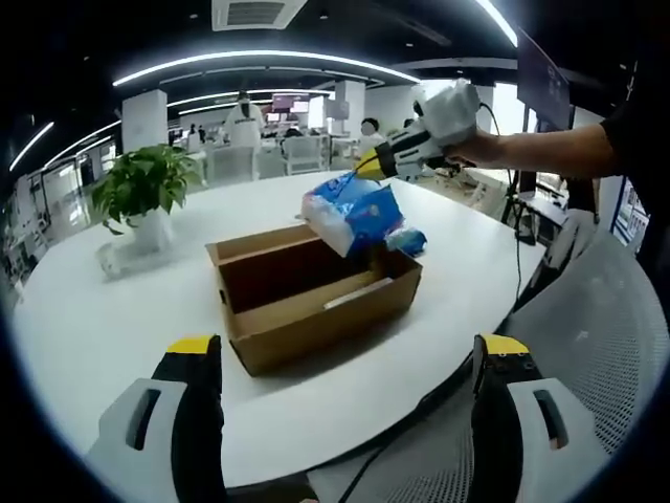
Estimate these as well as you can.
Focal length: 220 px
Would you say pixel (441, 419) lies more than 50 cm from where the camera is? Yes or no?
No
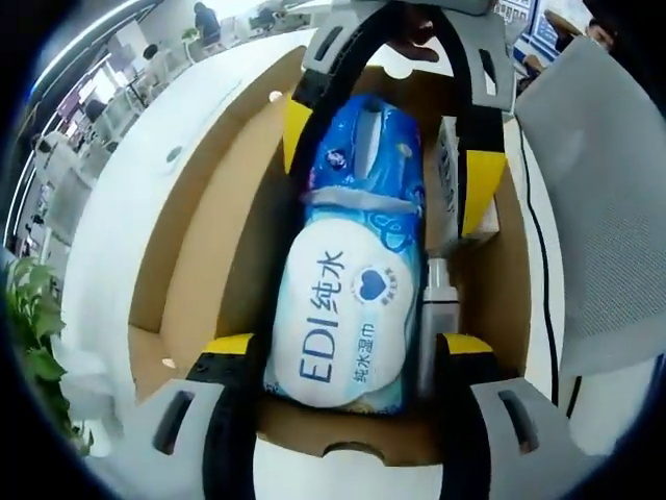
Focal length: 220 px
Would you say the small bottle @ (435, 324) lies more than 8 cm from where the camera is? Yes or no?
Yes
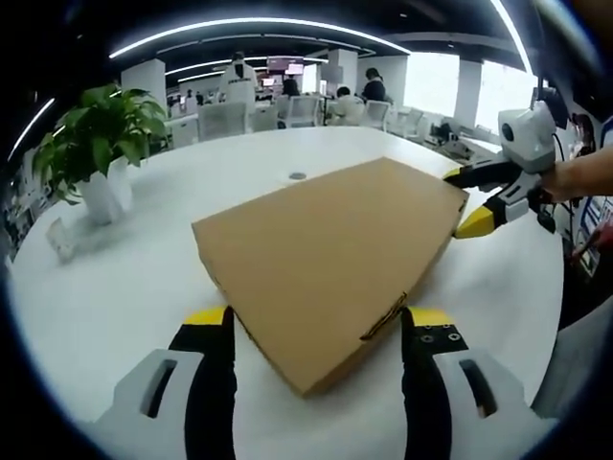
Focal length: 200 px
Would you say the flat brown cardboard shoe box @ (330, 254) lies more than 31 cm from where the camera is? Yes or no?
No
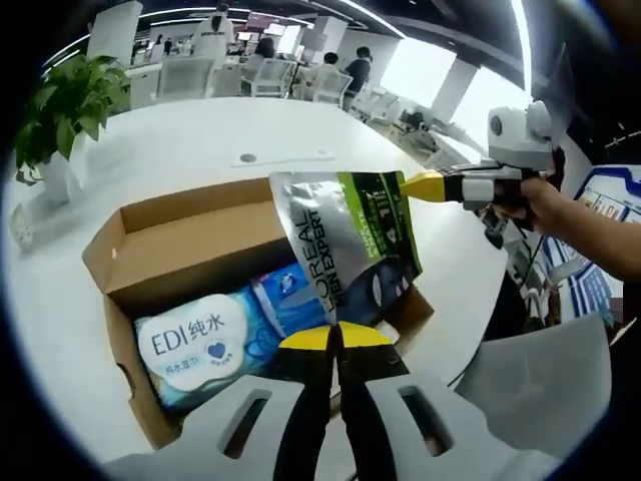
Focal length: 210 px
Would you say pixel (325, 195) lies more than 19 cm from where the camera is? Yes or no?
No
